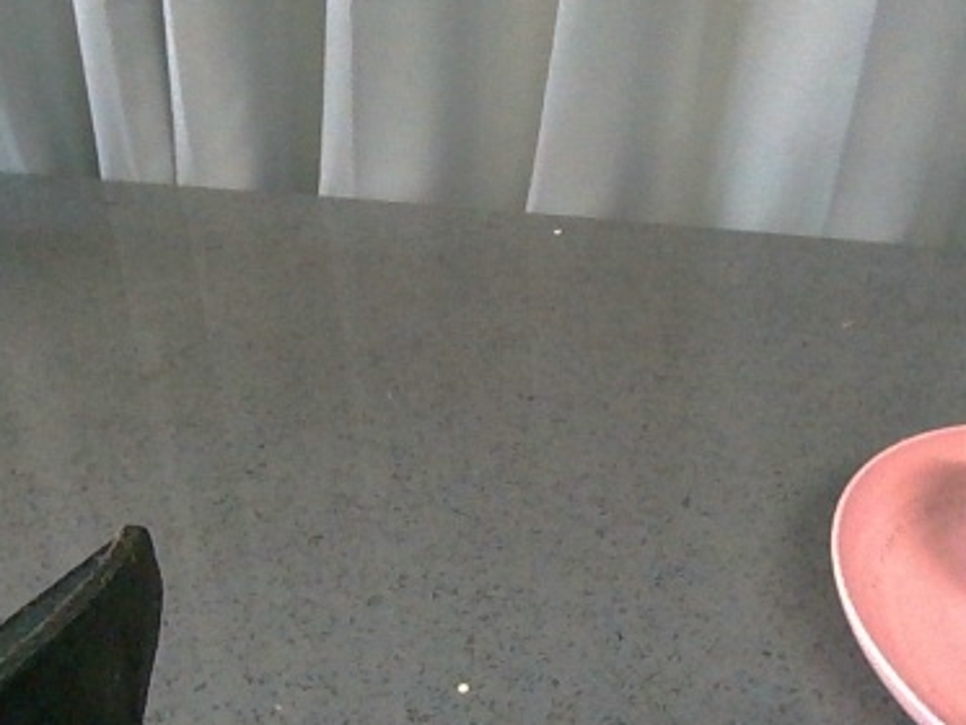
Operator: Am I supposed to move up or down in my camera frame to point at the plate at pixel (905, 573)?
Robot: down
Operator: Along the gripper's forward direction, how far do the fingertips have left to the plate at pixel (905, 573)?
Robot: 0.250 metres
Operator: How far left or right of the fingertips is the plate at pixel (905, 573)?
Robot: right 0.174 metres
